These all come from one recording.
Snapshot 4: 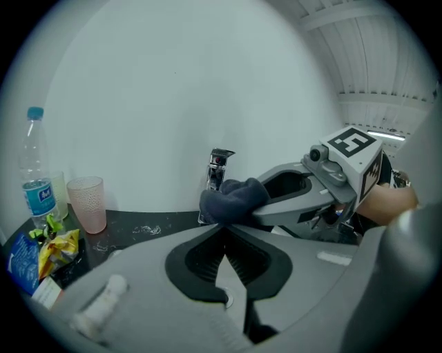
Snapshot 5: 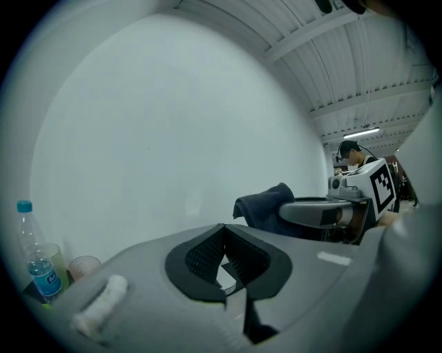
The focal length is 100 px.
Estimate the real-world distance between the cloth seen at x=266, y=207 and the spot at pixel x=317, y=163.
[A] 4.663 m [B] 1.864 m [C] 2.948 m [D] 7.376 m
[B] 1.864 m

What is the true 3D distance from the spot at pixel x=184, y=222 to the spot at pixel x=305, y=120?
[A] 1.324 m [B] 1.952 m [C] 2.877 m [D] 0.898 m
[B] 1.952 m

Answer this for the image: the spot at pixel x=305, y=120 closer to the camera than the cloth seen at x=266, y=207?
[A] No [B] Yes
[A] No

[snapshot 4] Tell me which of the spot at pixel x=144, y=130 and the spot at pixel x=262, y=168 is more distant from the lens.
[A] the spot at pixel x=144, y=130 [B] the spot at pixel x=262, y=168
[B] the spot at pixel x=262, y=168

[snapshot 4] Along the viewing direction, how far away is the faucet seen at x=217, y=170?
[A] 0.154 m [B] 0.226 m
[B] 0.226 m

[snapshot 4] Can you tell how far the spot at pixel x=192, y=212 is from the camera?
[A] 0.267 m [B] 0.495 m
[A] 0.267 m

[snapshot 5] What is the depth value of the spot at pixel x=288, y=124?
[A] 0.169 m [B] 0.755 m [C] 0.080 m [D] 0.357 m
[B] 0.755 m

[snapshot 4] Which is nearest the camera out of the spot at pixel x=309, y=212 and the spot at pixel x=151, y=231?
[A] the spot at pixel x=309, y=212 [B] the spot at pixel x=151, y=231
[A] the spot at pixel x=309, y=212

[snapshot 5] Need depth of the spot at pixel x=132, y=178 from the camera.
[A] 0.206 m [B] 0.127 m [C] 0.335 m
[A] 0.206 m

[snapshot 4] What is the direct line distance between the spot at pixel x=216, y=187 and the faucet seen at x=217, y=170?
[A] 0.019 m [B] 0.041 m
[B] 0.041 m

